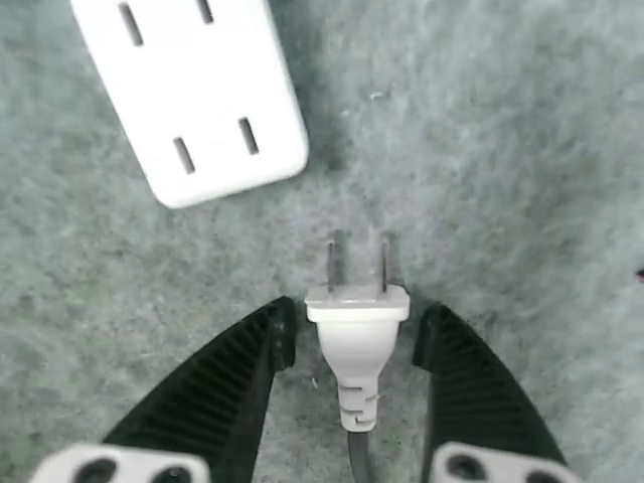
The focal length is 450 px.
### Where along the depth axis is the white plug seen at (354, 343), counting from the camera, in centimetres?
Roughly 10.5 centimetres.

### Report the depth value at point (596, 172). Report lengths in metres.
Close to 0.103 metres.

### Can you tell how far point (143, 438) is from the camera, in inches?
Maybe 3.2 inches.

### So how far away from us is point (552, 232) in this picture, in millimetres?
I'd estimate 109 millimetres.

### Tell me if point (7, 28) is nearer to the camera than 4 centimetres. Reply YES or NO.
NO.

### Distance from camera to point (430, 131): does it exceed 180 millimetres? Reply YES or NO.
NO.

